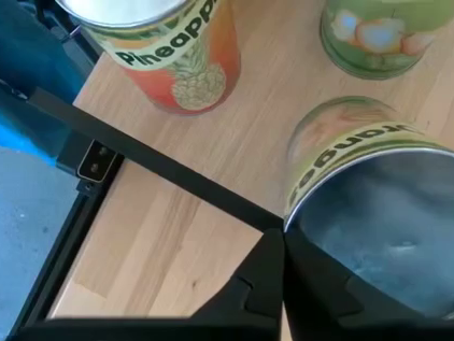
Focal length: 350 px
Say how the jaws should travel, in their own frame, to arrive at the green can.
[A] left by 5.6 cm; down by 6.9 cm; forward by 8.9 cm
[B] right by 5.6 cm; down by 6.9 cm; forward by 8.9 cm
[C] left by 5.6 cm; up by 6.9 cm; forward by 8.9 cm
[D] right by 5.6 cm; up by 6.9 cm; forward by 8.9 cm
Answer:
D
I need to know whether the black bar at (190, 181) is less than 10 cm from the hand's fingertips.
[A] No
[B] Yes
Answer:
B
